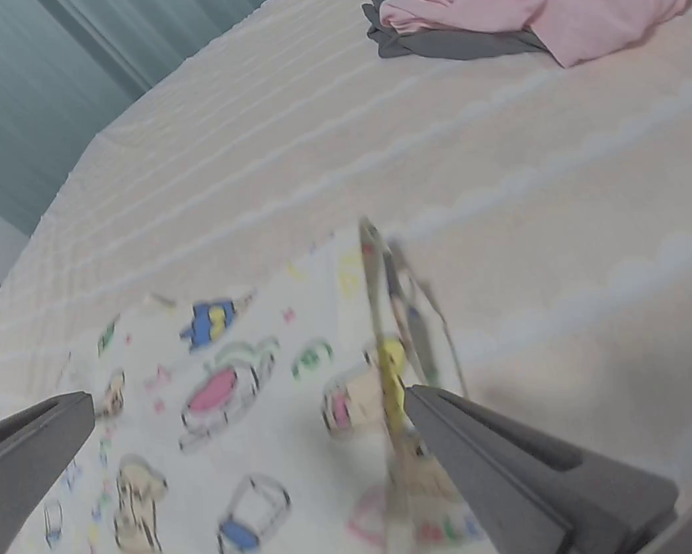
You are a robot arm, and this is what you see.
Q: Is pixel (x=51, y=314) less than 20 centimeters out from the lens?
A: Yes
B: No
A: B
Q: Looking at this photo, what's the depth of pixel (x=93, y=517)?
A: 22 centimeters
B: 14 centimeters
A: B
Q: Could you figure out which of pixel (x=343, y=116) and pixel (x=416, y=482) is farther away?
A: pixel (x=343, y=116)
B: pixel (x=416, y=482)
A: A
